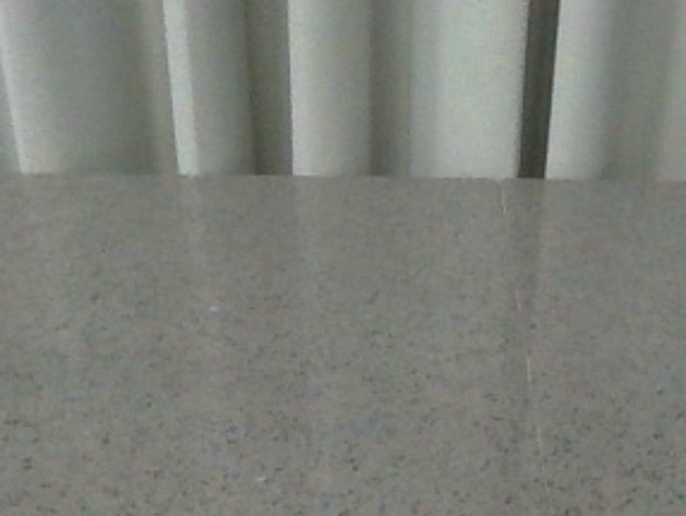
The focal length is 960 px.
How far off is the spot at pixel (588,214) from whoever took this picture?
[A] 59.8 centimeters
[B] 120.6 centimeters
[C] 243.2 centimeters
Answer:
A
How far off is the spot at pixel (377,171) from whoever took this picture?
[A] 39.6 centimeters
[B] 128.7 centimeters
[C] 22.0 centimeters
[D] 71.4 centimeters
Answer:
D
How far off is the spot at pixel (315,190) from whoever took this picture?
[A] 96.2 centimeters
[B] 63.6 centimeters
[C] 220.1 centimeters
[D] 145.5 centimeters
Answer:
B
How far off is the spot at pixel (608,15) from whoever took this picture?
[A] 63.2 centimeters
[B] 31.9 centimeters
Answer:
A
How far off is the spot at pixel (334,63) from whoever took this picture?
[A] 65.9 centimeters
[B] 93.6 centimeters
Answer:
A
How far off is the spot at pixel (329,198) from whoever took this picture?
[A] 62.3 centimeters
[B] 32.3 centimeters
[C] 8.7 centimeters
[D] 16.8 centimeters
Answer:
A
Distance between the spot at pixel (329,198) and the spot at pixel (315,190) please
Report lengths in cm.
Answer:
1.7 centimeters
